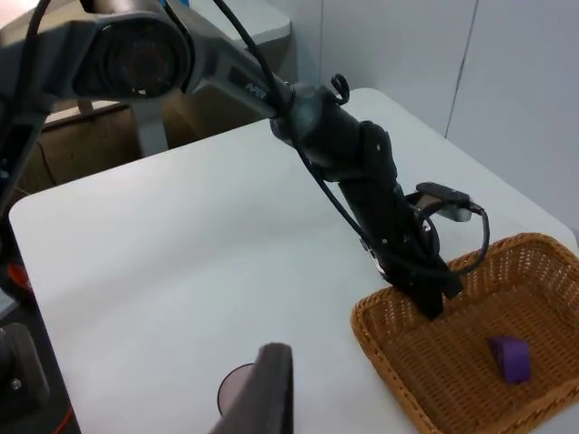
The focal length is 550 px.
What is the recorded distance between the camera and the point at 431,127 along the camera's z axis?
3.355ft

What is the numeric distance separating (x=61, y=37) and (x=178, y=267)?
1.469 ft

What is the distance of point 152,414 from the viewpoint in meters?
0.60

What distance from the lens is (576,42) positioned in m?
0.71

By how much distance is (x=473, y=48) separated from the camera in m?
0.87

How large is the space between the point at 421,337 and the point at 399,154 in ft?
1.27

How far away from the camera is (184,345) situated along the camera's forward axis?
0.67 meters

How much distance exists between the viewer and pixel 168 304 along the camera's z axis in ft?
2.35

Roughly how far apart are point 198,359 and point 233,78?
0.35 meters

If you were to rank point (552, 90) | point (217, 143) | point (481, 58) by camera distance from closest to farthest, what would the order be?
1. point (552, 90)
2. point (481, 58)
3. point (217, 143)

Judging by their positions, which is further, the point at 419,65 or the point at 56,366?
the point at 419,65

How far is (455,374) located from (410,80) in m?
0.59

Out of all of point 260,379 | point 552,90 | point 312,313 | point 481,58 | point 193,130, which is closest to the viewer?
point 260,379

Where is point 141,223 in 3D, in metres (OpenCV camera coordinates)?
(-0.220, 0.010, 0.828)

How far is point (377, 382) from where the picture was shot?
632mm

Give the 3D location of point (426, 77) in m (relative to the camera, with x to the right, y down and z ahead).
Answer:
(0.242, -0.246, 0.993)

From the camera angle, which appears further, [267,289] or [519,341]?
[267,289]

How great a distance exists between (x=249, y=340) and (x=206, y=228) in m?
0.21

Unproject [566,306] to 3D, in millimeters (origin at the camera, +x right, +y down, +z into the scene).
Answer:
(340, 110, 684)

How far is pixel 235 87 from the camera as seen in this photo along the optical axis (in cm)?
45.0

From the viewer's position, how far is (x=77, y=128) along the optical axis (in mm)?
2097

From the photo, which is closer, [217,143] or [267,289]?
[267,289]

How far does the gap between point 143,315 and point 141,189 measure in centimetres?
25.6
